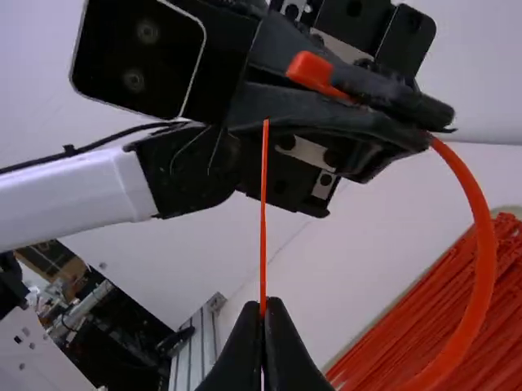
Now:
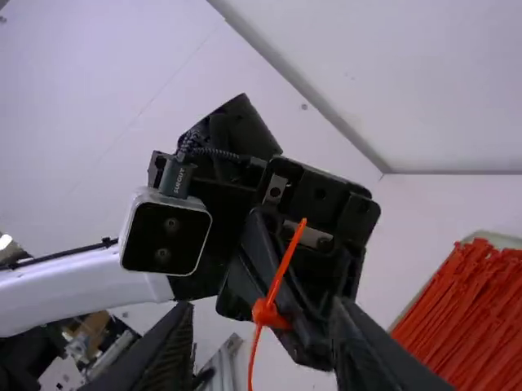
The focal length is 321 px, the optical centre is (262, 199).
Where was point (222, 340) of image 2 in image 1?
[205, 299]
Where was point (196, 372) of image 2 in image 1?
[175, 330]
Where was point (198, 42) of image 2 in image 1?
out of view
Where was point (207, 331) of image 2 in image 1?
[190, 288]
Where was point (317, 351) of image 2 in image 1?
on the gripper
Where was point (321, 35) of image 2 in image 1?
out of view
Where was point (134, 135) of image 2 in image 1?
hidden
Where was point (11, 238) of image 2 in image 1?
out of view
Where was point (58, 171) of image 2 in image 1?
[28, 99]
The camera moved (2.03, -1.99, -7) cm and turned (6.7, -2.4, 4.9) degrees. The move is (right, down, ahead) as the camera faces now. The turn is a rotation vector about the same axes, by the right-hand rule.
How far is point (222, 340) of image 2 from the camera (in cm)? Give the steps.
In image 1: (205, 299)
Lens distortion: small
With the camera's turn undone = (205, 299) rotated by (-6.7, 2.4, -4.9) degrees = (227, 345)
Disparity in x = 227 - 222 = 5 px, too small to triangulate
Depth: about 87.8 cm
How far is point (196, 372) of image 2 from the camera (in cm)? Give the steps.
In image 1: (175, 330)
Lens distortion: small
With the camera's turn undone = (175, 330) rotated by (-6.7, 2.4, -4.9) degrees = (198, 381)
Disparity in y = 381 - 372 = 9 px, too small to triangulate
Depth: about 87.4 cm
